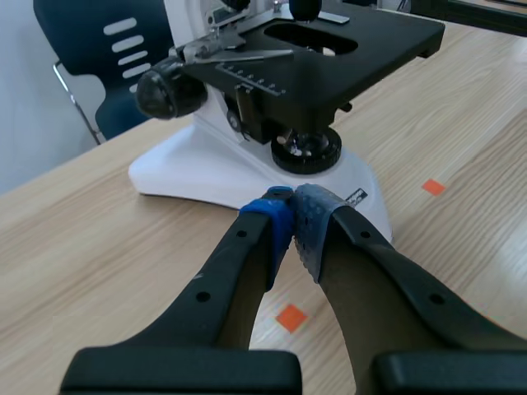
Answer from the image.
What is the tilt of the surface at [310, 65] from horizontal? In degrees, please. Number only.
0
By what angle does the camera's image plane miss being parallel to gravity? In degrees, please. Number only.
47
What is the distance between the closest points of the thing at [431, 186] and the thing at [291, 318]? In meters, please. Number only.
0.195
